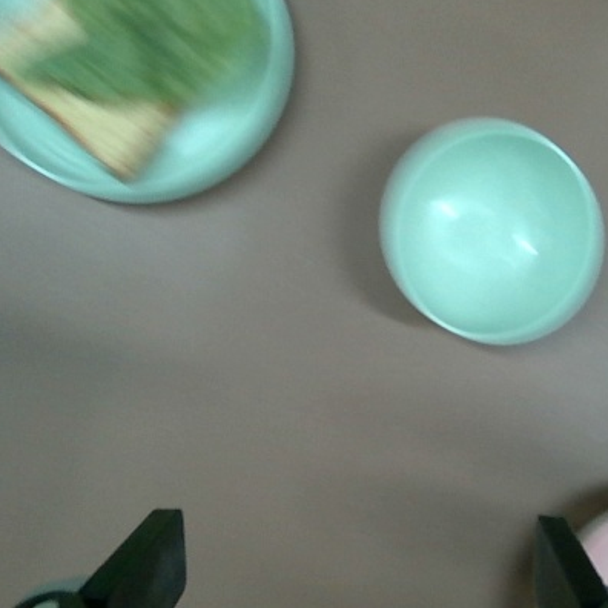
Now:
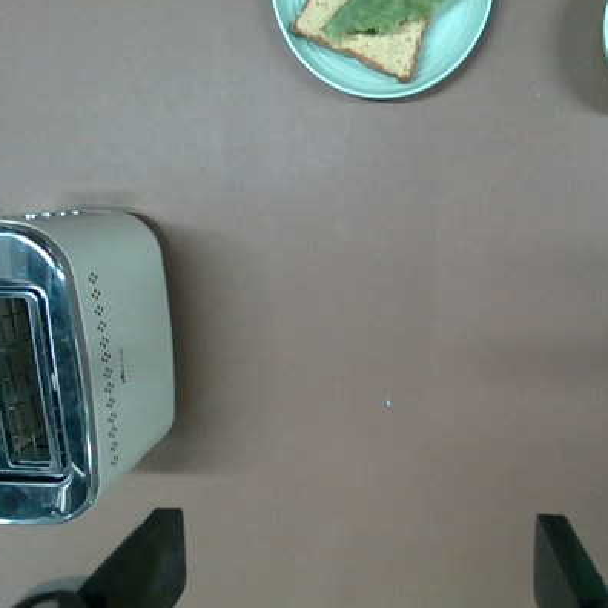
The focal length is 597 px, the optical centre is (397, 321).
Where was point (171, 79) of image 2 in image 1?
out of view
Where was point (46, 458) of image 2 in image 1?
out of view
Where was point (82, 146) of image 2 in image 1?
out of view
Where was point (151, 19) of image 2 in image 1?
out of view
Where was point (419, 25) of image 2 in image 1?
[157, 111]
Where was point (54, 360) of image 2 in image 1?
out of view
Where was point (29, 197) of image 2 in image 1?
out of view
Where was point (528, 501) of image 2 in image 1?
out of view
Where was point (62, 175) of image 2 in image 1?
out of view
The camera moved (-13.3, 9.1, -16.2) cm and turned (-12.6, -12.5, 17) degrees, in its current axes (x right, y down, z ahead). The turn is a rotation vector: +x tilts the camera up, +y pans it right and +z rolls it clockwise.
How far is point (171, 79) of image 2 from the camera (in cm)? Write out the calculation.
Match in image 1: out of view, so can't triangulate
Depth by eye: about 57.0 cm
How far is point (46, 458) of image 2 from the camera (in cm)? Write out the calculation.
Match in image 1: out of view, so can't triangulate
Depth by eye: about 48.6 cm
